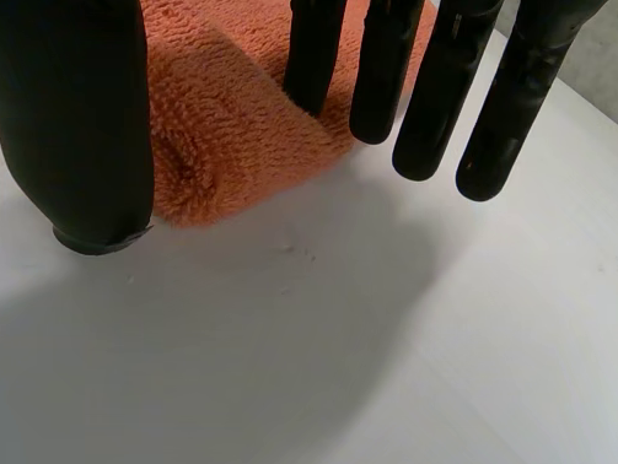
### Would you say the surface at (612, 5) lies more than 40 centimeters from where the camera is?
yes

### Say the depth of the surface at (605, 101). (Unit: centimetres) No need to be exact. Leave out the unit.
55

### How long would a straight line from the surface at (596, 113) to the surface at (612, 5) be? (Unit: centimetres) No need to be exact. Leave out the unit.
12

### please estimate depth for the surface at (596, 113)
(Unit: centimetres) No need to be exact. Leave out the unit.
53

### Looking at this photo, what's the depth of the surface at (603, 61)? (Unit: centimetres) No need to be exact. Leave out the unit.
53

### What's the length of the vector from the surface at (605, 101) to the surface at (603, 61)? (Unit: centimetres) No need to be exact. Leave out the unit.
4

